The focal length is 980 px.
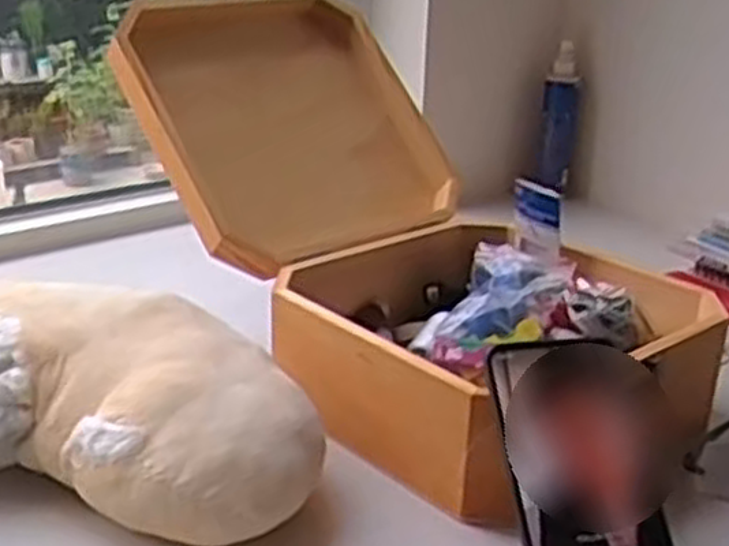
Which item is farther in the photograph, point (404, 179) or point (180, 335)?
point (404, 179)

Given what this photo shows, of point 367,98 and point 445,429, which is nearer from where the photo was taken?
point 445,429

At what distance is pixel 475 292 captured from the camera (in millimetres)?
718

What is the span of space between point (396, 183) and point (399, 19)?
0.304 metres

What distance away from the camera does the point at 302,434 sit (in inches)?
21.19

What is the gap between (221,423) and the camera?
514mm

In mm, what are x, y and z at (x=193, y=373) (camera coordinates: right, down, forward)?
(-96, 56, 547)

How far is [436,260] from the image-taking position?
779mm

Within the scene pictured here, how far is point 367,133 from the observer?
2.700ft

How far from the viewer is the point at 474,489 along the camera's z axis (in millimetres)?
544

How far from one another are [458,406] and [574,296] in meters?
0.201

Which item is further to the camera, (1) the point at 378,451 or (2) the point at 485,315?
(2) the point at 485,315

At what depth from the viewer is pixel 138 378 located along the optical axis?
54.3 centimetres

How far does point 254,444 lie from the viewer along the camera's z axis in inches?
20.09

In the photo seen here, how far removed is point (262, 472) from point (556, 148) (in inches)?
29.01

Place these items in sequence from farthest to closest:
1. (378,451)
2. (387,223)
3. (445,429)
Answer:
(387,223), (378,451), (445,429)

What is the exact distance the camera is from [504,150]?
1131 mm

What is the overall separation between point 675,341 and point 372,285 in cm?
22.3

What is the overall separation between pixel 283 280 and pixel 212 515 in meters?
0.211

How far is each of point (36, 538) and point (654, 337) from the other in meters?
0.427

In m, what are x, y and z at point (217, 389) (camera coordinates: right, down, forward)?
(-0.081, 0.065, 0.539)

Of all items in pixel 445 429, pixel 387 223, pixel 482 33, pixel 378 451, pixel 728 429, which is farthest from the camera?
pixel 482 33

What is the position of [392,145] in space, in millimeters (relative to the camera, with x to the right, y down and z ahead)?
(24, -111, 863)
